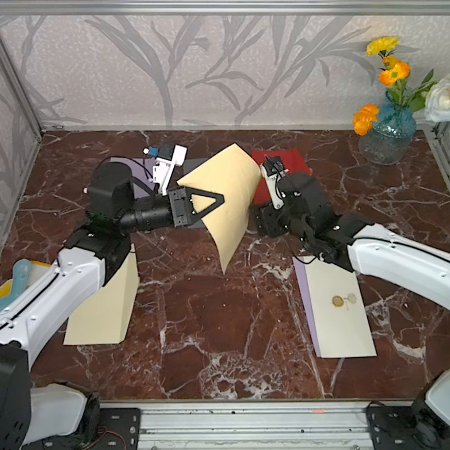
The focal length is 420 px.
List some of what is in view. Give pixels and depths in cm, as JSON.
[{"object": "blue glass vase", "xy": [391, 139], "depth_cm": 107.5}, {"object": "orange and yellow flowers", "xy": [442, 100], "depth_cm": 82.9}]
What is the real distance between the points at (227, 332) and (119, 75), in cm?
70.4
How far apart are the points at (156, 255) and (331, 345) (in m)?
0.420
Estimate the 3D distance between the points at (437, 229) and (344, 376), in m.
0.432
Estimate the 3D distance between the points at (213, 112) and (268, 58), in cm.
23.0
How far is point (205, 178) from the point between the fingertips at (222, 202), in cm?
5.2
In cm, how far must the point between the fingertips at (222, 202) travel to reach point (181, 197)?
9.3
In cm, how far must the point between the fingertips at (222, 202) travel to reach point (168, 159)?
12.0
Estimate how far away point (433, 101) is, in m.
0.834
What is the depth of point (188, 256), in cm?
97.5
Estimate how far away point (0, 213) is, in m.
1.094
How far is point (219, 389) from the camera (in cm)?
79.8
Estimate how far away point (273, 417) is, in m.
0.773
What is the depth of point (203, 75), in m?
1.144
